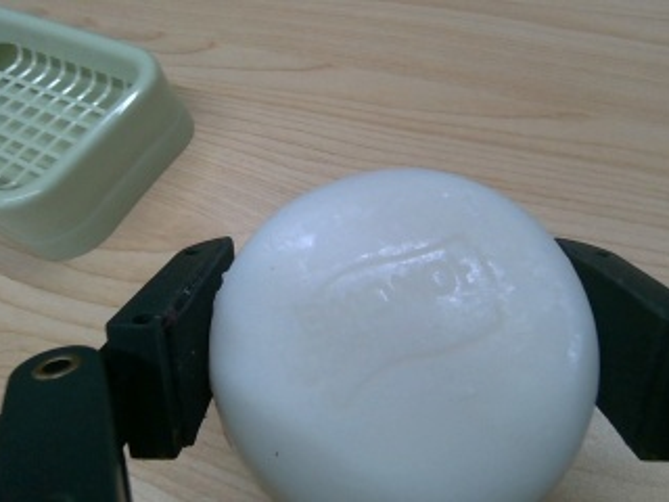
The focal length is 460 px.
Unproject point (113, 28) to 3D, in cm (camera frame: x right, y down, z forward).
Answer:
(-12.1, -12.2, 25.2)

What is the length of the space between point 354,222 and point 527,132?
0.13 m

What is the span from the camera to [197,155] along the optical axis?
0.20 metres

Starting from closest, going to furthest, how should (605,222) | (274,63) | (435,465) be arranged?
(435,465) → (605,222) → (274,63)

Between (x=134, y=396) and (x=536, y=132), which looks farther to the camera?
(x=536, y=132)

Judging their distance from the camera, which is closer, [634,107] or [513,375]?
[513,375]

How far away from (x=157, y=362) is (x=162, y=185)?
0.443 ft

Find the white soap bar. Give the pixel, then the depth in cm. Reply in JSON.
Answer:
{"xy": [406, 337], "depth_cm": 7.0}

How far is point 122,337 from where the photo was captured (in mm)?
69

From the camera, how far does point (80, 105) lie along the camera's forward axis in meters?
0.20

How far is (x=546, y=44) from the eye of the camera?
0.20m

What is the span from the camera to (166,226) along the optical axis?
177 millimetres

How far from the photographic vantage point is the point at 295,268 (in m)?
0.08

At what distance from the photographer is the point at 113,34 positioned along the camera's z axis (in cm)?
24.9

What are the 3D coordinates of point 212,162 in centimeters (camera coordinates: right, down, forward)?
(-5.1, -3.7, 19.2)

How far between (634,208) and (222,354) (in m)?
0.15

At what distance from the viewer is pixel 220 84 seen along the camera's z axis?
217mm
